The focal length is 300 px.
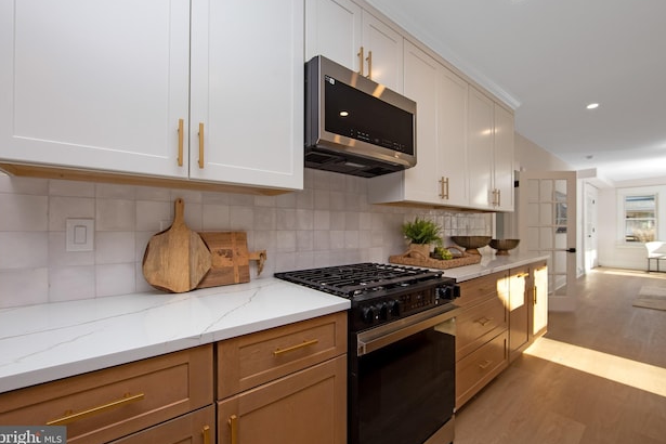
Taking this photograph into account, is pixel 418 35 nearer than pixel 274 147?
No

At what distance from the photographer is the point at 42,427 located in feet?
2.08

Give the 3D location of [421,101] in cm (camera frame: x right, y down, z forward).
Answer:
(59, -80, 199)

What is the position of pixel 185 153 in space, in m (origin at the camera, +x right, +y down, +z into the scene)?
(-0.52, -0.24, 1.07)

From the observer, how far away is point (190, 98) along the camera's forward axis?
3.52 ft

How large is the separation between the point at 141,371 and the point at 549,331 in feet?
13.1

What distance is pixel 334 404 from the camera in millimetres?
1123

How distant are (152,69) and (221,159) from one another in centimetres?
35

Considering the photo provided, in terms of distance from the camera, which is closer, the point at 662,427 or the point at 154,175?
the point at 154,175

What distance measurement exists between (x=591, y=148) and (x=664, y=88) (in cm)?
250

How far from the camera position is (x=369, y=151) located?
1532mm

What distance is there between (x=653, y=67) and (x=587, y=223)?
693cm

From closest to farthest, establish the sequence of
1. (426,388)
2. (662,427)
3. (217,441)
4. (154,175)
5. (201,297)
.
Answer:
(217,441)
(154,175)
(201,297)
(426,388)
(662,427)

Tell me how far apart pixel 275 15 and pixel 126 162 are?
0.87 m

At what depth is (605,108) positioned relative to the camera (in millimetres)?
3308

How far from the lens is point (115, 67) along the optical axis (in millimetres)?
946

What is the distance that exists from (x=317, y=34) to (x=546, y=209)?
466 cm

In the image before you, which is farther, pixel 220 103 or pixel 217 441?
pixel 220 103

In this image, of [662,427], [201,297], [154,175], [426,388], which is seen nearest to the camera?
[154,175]

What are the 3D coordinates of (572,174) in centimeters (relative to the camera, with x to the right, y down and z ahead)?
(322, -64, 399)

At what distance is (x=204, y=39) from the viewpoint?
1.11m

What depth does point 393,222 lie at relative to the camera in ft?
7.65

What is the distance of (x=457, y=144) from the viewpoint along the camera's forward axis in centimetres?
229
